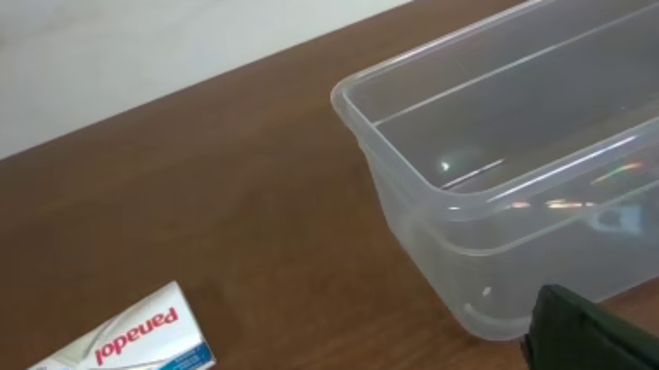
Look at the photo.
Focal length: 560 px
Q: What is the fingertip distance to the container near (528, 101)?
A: 28.6 cm
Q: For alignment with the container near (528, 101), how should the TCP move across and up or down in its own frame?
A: 15.7 cm to the right, 6.2 cm down
